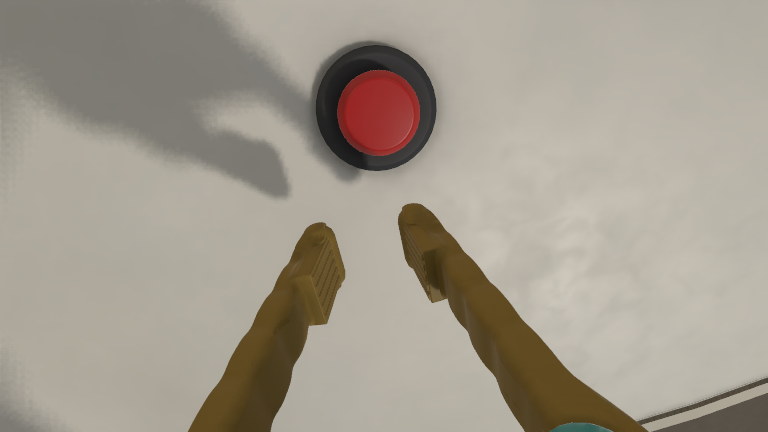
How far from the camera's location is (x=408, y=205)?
0.164 meters

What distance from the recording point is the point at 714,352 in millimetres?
306

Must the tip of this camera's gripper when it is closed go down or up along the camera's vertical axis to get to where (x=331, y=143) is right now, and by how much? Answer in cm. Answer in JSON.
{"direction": "up", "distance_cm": 5.6}

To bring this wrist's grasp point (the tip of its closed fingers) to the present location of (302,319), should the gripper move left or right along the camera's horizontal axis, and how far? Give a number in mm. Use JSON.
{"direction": "left", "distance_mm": 24}

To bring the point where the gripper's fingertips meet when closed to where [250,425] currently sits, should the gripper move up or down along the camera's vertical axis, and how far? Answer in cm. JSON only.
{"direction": "down", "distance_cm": 4.0}

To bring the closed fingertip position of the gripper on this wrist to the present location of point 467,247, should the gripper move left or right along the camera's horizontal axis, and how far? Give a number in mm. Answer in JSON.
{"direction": "right", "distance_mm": 65}

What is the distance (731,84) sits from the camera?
0.739 ft

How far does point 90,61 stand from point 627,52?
0.998 feet

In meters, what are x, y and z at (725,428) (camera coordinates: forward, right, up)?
(1.506, 1.438, -0.895)

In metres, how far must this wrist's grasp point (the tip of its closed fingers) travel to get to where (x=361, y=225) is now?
0.064

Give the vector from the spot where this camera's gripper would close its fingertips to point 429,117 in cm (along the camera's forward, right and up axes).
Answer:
(3.0, 3.3, 7.1)

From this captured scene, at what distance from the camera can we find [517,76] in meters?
0.213

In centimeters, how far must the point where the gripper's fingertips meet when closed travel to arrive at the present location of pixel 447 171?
8.4

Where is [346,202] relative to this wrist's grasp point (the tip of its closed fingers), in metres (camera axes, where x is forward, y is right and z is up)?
(0.056, -0.018, 0.023)

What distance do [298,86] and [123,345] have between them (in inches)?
8.78

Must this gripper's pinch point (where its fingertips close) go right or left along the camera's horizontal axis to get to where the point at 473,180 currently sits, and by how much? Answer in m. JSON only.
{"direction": "right", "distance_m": 0.065}

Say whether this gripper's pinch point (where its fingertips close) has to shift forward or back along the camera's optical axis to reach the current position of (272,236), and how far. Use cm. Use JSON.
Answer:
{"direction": "forward", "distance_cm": 6.0}

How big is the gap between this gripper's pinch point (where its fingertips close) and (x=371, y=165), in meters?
0.058

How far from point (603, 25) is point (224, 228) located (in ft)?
0.854

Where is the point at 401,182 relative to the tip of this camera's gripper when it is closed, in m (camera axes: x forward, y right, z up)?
(0.054, 0.018, 0.035)
